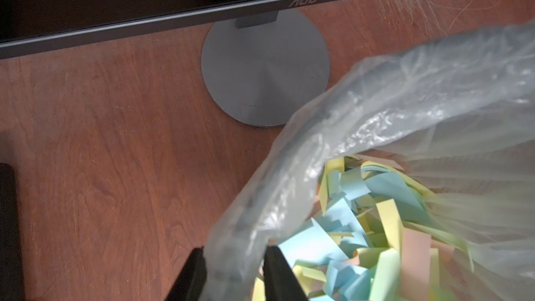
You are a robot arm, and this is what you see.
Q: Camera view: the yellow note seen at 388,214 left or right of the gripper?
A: right
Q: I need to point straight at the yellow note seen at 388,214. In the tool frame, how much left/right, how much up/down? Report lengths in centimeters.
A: 11.8 centimeters right; 5.9 centimeters down
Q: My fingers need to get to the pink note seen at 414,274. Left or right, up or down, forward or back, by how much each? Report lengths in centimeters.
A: 13.5 centimeters right; 9.4 centimeters down; 4.7 centimeters forward
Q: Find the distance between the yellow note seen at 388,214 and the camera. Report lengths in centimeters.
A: 18.4 centimeters
